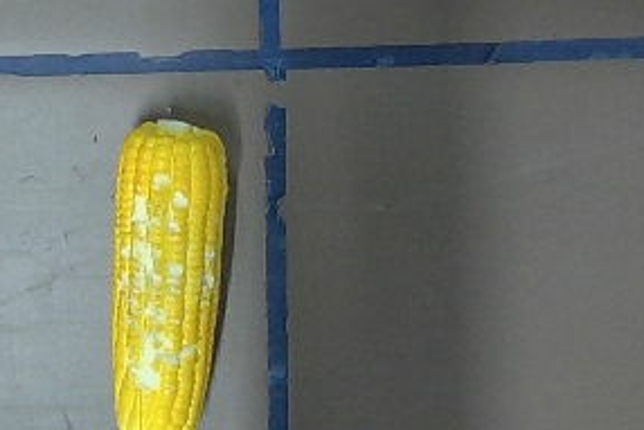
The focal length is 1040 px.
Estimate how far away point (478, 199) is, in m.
0.491
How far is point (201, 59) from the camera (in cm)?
48.4
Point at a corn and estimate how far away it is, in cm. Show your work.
Pixel: (172, 311)
Opposite edges: (111, 308), (219, 315)
Span in the image = √((219 − 111)² + (315 − 308)²) = 108 px
Actual span ≈ 4.8 cm
Distance from the camera = focal length × actual span / span in the image = 1040 × 4.8 / 108 = 46.2 cm
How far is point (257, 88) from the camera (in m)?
0.485
